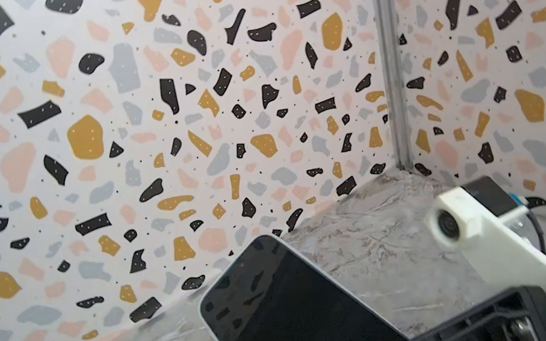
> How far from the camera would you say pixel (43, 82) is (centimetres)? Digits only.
55
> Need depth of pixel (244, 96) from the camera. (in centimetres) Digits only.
71
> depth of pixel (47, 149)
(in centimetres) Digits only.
57
